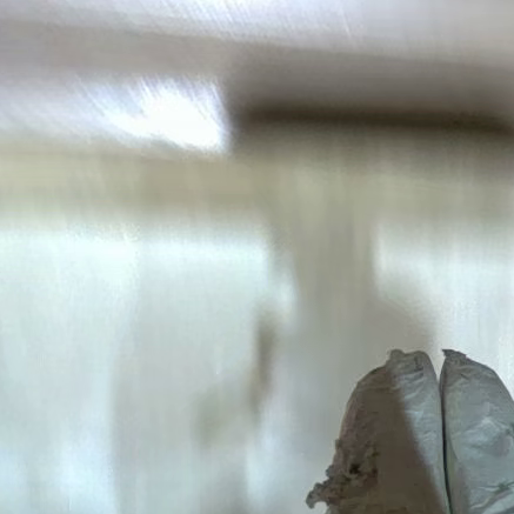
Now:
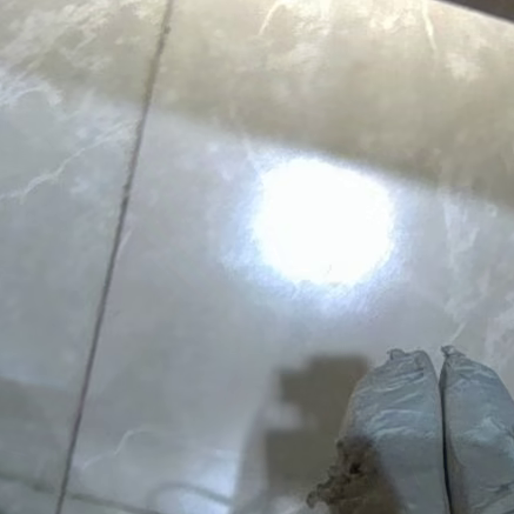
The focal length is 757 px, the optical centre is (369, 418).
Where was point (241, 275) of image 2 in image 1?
[55, 241]
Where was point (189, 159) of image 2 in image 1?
out of view
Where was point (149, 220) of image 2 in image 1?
out of view
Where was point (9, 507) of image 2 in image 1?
out of view
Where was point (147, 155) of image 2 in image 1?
out of view
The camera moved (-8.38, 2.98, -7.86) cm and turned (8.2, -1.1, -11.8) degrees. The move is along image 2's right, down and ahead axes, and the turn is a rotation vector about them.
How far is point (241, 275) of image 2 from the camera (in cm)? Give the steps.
In image 1: (55, 241)
Lens distortion: small
With the camera's turn undone = (55, 241) rotated by (-8.2, 1.1, 11.8) degrees = (111, 296)
Shift in x = 111 - 241 = -130 px
Pixels from centre = 111 - 369 = -258 px
Depth = (focal length * move right - pixels from centre * move ahead) / shift = (757 * (-8.38) - (-258) * (-7.86)) / (-130) = (-6343.66 - 2027.88) / (-130) = -8371.54 / (-130) = 64.4 cm
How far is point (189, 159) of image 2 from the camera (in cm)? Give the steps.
In image 1: out of view, so can't triangulate
Depth by eye ~ 61.6 cm
